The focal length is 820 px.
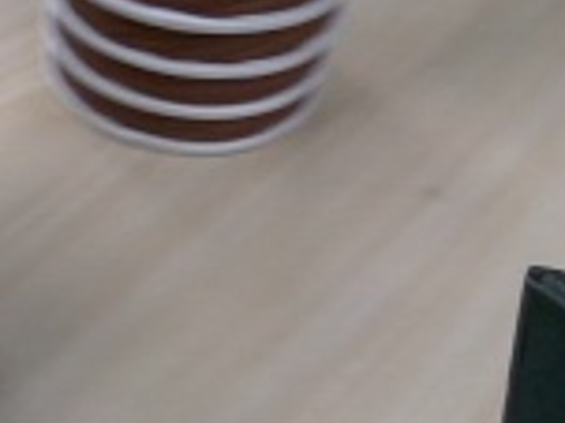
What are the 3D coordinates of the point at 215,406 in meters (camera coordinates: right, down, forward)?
(-0.015, 0.044, 0.181)

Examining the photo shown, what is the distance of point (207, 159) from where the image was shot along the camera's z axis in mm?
238

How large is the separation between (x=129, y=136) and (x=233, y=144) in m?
0.03

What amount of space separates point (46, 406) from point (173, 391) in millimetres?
29

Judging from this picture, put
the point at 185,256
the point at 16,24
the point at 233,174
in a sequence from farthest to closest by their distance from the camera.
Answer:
the point at 16,24 > the point at 233,174 > the point at 185,256

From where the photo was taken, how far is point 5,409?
0.17 m

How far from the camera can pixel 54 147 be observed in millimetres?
228

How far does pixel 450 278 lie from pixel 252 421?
72 mm

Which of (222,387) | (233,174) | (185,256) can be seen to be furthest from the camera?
(233,174)

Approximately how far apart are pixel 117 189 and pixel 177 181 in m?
0.02

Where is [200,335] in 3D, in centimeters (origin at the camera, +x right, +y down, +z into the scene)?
(-2.0, 3.0, 19.4)

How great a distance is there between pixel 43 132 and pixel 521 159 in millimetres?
145

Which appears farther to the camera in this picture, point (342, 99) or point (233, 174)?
point (342, 99)

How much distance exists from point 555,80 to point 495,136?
0.143 feet

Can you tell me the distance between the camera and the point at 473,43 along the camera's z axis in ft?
1.00

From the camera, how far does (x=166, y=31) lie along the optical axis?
210 millimetres

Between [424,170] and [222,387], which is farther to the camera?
[424,170]

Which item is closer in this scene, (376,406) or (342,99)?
(376,406)

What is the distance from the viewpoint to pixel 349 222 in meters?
0.23

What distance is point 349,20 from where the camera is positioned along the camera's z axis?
302 millimetres

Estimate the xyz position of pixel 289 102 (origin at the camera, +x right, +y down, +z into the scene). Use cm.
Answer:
(0.1, -3.1, 24.2)

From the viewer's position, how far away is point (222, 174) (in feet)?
0.77

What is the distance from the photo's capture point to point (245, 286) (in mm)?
208
